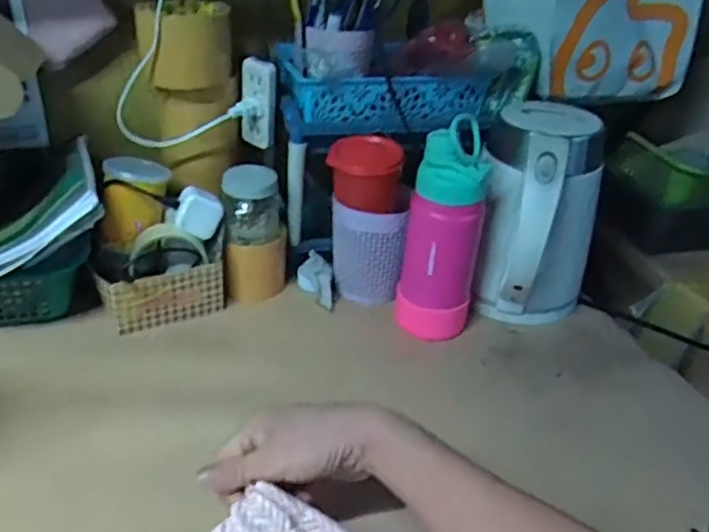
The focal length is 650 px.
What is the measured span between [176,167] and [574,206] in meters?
0.446

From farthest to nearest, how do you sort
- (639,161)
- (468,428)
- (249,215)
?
(639,161) → (249,215) → (468,428)

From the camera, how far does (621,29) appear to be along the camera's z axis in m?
0.775

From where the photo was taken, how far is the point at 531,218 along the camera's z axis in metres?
0.635

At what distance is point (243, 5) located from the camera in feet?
2.509

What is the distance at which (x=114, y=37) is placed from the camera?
734 millimetres

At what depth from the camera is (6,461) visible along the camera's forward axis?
54.6 cm

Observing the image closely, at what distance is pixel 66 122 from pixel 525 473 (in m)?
0.651

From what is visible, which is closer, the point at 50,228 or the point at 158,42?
the point at 50,228

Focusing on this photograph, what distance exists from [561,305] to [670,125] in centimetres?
41.3

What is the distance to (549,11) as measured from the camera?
0.740m

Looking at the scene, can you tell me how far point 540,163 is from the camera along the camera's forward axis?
2.017 ft

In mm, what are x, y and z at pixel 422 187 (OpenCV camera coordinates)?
(65, -76, 634)

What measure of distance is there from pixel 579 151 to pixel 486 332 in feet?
0.693

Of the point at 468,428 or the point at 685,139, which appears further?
the point at 685,139

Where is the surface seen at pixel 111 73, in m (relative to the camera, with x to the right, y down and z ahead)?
(-0.292, -0.231, 0.760)

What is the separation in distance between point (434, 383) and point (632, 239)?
445 mm

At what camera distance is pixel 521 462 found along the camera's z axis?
0.628m

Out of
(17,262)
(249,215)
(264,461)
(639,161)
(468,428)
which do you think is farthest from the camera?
(639,161)

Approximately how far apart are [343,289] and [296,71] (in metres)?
0.253

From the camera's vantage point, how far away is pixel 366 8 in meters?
0.727

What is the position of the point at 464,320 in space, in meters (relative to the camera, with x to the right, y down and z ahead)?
(0.120, 0.060, 0.719)

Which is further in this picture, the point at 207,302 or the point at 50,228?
the point at 207,302
